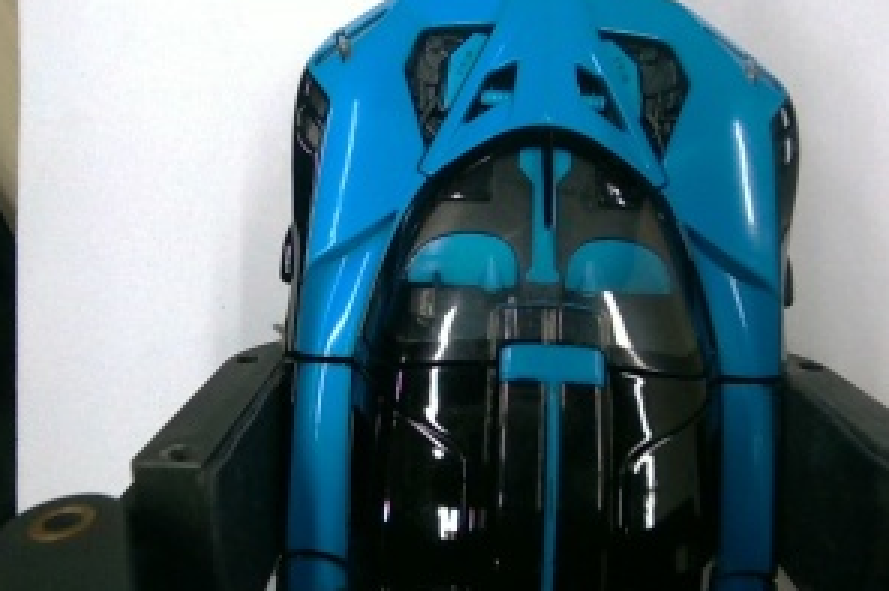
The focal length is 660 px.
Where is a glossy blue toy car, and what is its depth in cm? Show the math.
Position in the image: (548, 157)
Endpoints: (291, 328), (780, 338)
Apparent span = sqrt((780 - 291)^2 + (338 - 328)^2) = 489 px
Real span: about 5.7 cm
Depth = focal length * real span / apparent span = 660 * 5.7 / 489 = 7.7 cm
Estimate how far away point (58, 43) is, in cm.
11.3
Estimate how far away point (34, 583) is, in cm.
4.9
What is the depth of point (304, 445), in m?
0.073
